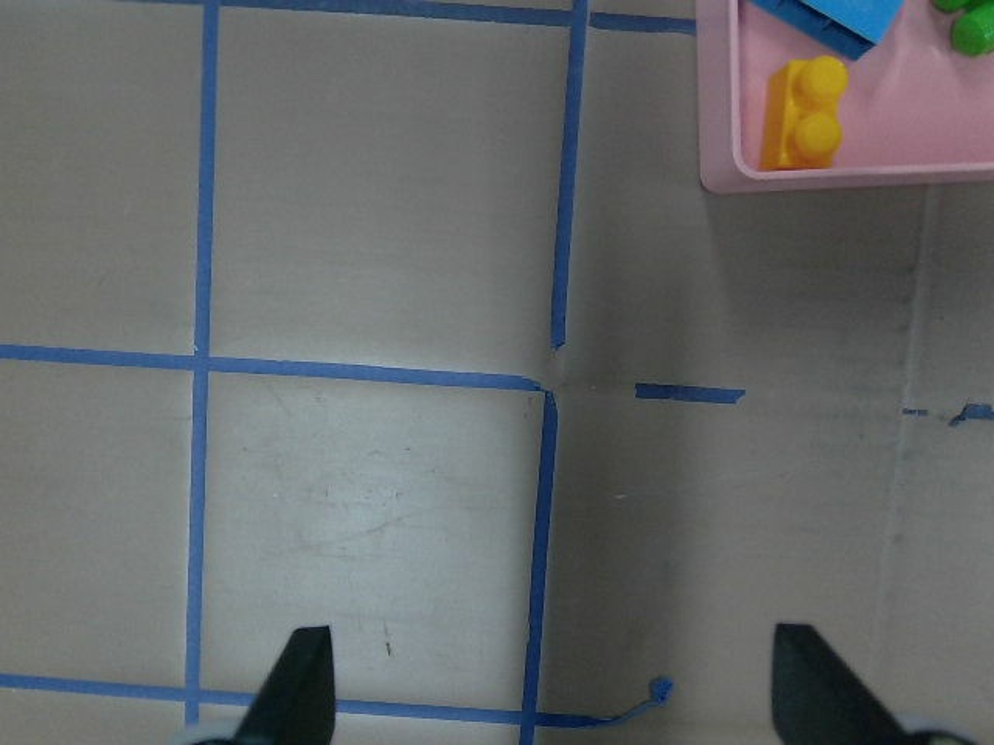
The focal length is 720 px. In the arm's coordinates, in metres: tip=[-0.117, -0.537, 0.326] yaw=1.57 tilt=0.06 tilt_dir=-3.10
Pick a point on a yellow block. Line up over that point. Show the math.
Yellow block: at (802, 138)
Where the gripper would land: (524, 435)
Offset right in the image: about 0.163 m
Offset up in the image: about 0.180 m
Image right, in the arm's axes = (cos(yaw), sin(yaw)) = (cos(1.57), sin(1.57)) = (0.001, 1.000)
Image up, in the arm's axes = (-sin(yaw), cos(yaw)) = (-1.000, 0.001)
Move = offset right * image right + offset up * image up = 0.163 * (0.001, 1.000) + 0.180 * (-1.000, 0.001) = (-0.180, 0.163) m
New position = tip + move = (-0.117, -0.537) + (-0.180, 0.163) = (-0.297, -0.374) m
Distance to move = sqrt((-0.180)^2 + 0.163^2) = 0.243 m
Lined up before moving (within 0.02 m)? 0.243 >= 0.02, so no
